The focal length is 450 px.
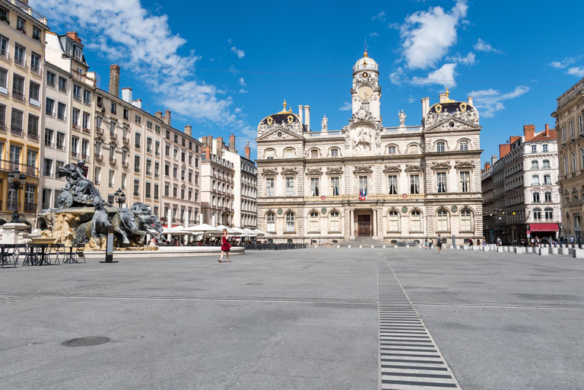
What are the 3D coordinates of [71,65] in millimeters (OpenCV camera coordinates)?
(-21467, -12569, 44156)

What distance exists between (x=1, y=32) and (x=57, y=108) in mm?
7693

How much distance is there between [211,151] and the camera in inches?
3059

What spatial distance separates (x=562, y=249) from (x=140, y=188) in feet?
143

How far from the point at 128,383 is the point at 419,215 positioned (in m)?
64.0

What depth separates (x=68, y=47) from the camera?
150 ft

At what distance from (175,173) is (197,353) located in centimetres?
5873

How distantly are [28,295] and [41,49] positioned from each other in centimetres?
3748

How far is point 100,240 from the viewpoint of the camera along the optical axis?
1081 inches

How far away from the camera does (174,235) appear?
5997 cm

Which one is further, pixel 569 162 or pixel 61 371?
pixel 569 162

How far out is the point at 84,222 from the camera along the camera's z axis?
27938 millimetres

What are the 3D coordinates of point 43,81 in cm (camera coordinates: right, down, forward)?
(-2188, -1002, 3991)

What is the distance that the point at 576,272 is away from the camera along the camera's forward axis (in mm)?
16656

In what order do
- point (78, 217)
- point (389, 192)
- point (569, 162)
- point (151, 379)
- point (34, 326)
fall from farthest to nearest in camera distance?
point (389, 192)
point (569, 162)
point (78, 217)
point (34, 326)
point (151, 379)

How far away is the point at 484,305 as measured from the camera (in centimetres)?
866

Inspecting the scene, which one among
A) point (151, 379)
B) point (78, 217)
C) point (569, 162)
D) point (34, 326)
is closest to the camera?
point (151, 379)

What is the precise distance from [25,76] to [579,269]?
4127 centimetres

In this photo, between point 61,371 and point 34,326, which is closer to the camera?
point 61,371

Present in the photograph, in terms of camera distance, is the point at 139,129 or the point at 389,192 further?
the point at 389,192

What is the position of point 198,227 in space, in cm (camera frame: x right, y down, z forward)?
(-859, 296, 4144)

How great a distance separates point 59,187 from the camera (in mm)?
41438

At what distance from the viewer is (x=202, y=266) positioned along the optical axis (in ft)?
64.5
